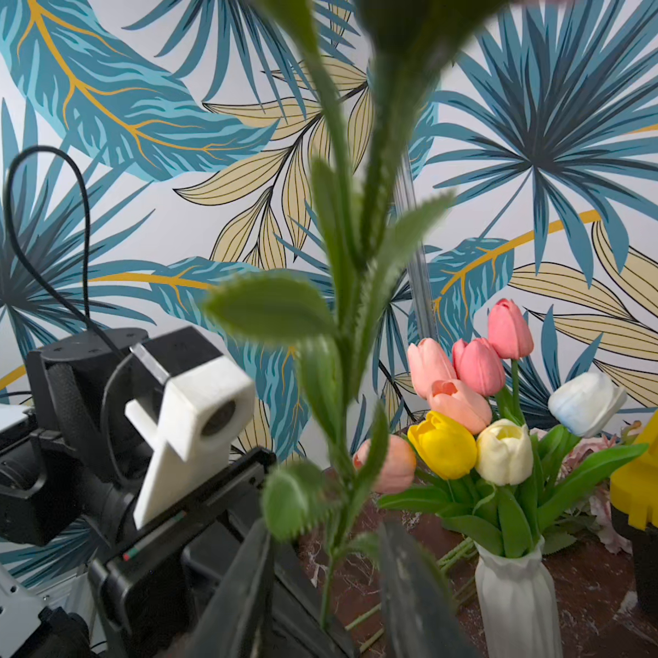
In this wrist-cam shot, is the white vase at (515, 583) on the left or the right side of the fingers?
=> My answer: right.
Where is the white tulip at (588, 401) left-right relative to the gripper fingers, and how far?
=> 17.3 cm right.
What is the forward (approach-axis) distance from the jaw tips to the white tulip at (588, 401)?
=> Still 13.8 cm.
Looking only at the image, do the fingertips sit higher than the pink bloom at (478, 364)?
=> Nope.
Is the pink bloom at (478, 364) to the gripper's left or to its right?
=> Easy: right.
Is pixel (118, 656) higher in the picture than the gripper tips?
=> Nope.
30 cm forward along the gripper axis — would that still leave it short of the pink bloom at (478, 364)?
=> Nope
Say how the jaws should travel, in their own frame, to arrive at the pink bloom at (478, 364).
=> It's 11.5 cm right, 6.4 cm down and 17.9 cm forward.
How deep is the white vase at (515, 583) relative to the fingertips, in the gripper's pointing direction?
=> The white vase at (515, 583) is 11.3 cm ahead.
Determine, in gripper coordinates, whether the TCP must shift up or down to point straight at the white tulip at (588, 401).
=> It's down in the gripper's frame.
